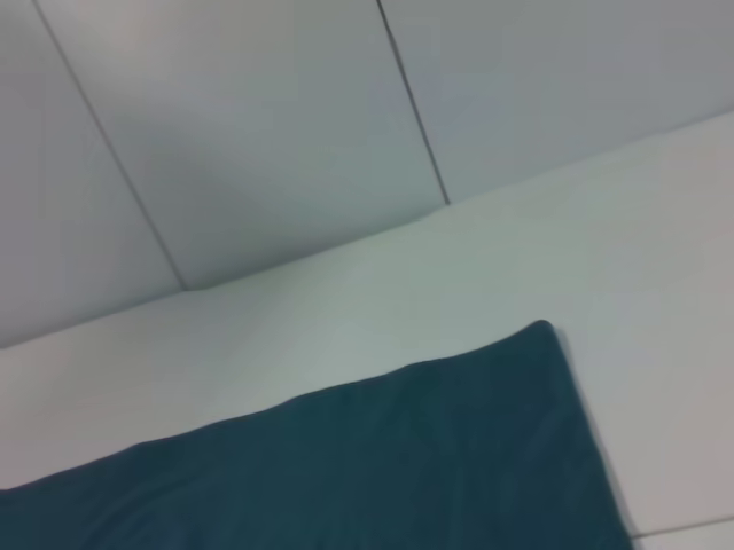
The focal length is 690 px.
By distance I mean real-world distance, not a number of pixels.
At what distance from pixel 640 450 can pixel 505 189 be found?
0.515 m

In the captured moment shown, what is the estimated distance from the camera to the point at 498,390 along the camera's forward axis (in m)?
0.474

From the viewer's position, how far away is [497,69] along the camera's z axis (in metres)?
0.784

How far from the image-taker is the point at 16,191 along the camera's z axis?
37.28 inches

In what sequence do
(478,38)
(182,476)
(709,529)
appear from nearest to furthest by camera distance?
(709,529)
(182,476)
(478,38)

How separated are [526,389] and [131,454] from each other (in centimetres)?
33.7

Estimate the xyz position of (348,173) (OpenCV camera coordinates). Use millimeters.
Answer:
(-31, -129, 855)

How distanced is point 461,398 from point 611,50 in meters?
0.480

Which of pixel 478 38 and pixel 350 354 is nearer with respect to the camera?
pixel 350 354

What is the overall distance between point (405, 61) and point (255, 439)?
468 millimetres

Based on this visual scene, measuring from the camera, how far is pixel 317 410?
1.763ft

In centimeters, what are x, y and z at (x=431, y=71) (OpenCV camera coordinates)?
(6.6, -23.5, 79.3)

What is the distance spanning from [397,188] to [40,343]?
1.862 feet

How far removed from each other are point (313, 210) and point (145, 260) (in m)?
0.255

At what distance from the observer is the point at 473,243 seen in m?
0.741

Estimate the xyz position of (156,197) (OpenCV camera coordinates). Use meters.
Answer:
(-0.284, -0.105, 0.914)

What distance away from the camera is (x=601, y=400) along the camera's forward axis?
425 millimetres

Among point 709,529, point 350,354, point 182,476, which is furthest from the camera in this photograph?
point 350,354

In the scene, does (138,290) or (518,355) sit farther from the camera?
(138,290)

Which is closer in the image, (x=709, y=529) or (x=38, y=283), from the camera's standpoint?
(x=709, y=529)

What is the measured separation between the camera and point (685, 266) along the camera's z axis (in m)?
0.535

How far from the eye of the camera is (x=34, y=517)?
1.807ft

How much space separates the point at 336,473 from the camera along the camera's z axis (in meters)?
0.455
